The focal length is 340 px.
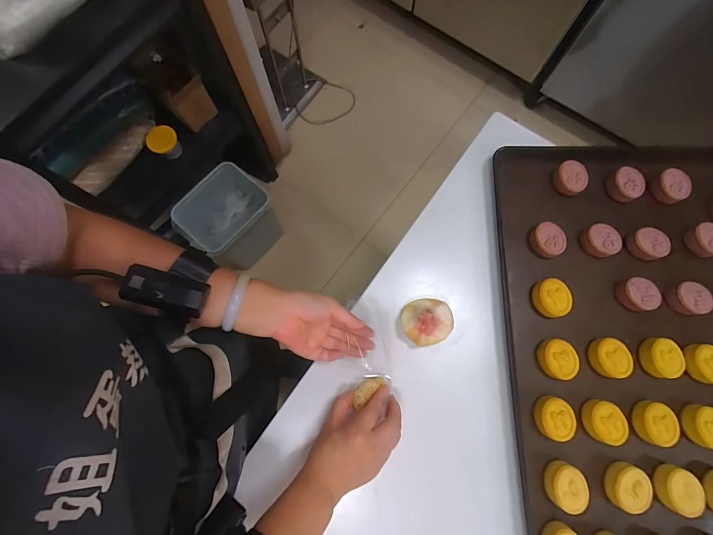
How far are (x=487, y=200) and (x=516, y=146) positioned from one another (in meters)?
0.094

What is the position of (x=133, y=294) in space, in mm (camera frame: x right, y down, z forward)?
(-197, 24, 299)

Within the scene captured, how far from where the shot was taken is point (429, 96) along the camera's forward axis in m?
1.610

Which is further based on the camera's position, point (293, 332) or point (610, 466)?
point (610, 466)

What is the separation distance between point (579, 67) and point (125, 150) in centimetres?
190.7

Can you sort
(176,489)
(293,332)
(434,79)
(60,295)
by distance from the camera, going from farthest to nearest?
(434,79)
(293,332)
(176,489)
(60,295)

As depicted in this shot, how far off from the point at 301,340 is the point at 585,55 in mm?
1896

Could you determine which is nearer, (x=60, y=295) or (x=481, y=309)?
(x=60, y=295)

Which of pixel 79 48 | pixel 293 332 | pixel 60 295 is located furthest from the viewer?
pixel 79 48

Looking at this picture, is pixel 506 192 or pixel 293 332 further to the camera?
pixel 506 192

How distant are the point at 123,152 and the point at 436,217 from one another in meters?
0.963

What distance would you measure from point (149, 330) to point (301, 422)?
8.70 inches

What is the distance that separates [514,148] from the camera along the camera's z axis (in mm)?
521

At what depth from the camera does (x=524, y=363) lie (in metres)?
0.474

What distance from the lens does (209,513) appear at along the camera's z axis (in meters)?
0.335

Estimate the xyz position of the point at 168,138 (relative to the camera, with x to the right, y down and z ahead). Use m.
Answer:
(-0.536, -0.367, 0.968)

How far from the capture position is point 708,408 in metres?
0.440

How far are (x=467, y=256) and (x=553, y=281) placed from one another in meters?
0.118

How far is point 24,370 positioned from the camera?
18.3 centimetres

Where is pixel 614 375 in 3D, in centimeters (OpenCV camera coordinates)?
(34.3, 14.4, 45.1)

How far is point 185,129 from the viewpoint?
1.057 meters

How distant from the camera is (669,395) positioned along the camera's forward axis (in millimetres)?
461

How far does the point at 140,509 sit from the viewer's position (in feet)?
0.800
